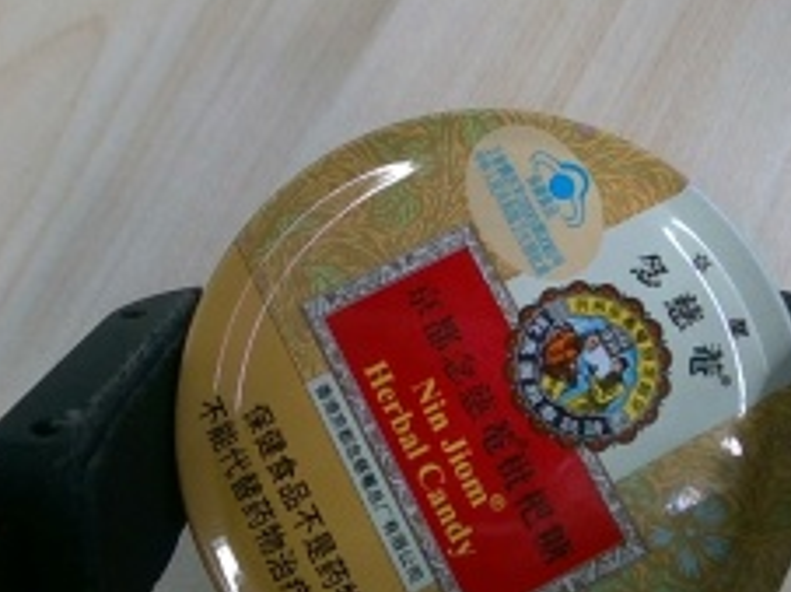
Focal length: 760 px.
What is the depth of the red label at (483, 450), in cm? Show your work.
Real size: about 3.2 cm
Edge pixels: (395, 281), (550, 579)
Apparent size = sqrt((550 - 395)^2 + (579 - 281)^2) = 336 px
Depth = focal length * real size / apparent size = 760 * 3.2 / 336 = 7.2 cm
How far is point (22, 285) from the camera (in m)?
0.137
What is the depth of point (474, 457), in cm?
7.4
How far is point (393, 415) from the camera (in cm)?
7.5
